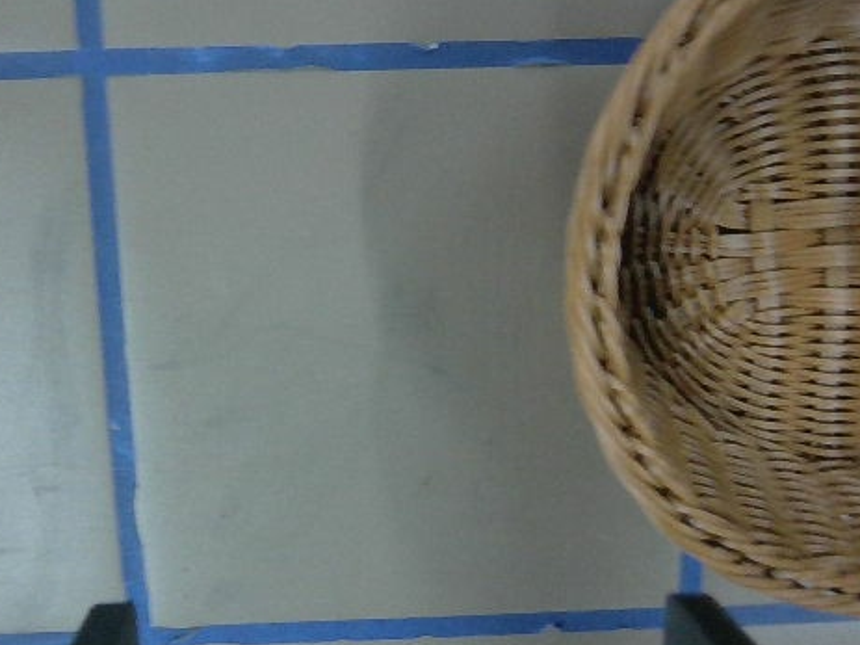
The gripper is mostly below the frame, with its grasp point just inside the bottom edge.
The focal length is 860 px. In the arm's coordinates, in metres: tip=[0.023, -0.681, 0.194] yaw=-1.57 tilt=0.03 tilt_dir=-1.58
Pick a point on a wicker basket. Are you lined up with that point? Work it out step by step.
Wicker basket: pixel (747, 223)
Going straight down, the gripper lands at: (349, 397)
Gap right in the image: about 0.155 m
Gap up in the image: about 0.066 m
Image right, in the arm's axes = (cos(yaw), sin(yaw)) = (cos(-1.57), sin(-1.57)) = (0.001, -1.000)
Image up, in the arm's axes = (-sin(yaw), cos(yaw)) = (1.000, 0.001)
Move = gap right * image right + gap up * image up = 0.155 * (0.001, -1.000) + 0.066 * (1.000, 0.001) = (0.066, -0.155) m
New position = tip + move = (0.023, -0.681) + (0.066, -0.155) = (0.089, -0.836) m
Length of the move = sqrt(0.066^2 + (-0.155)^2) = 0.168 m
Lined up (within 0.02 m)? 0.168 >= 0.02, so no
